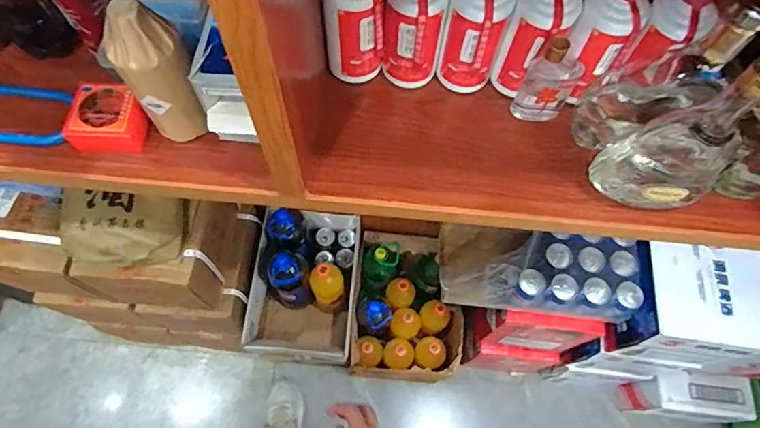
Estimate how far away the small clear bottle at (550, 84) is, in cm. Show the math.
Edge pixels: (568, 38), (520, 120)
True size ≈ 12.0 cm
Apparent size = √((568 − 520)² + (120 − 38)²) = 95 px
Focal length ≈ 480 px
Distance from the camera = focal length × true size / apparent size = 480 × 12.0 / 95 = 60.6 cm
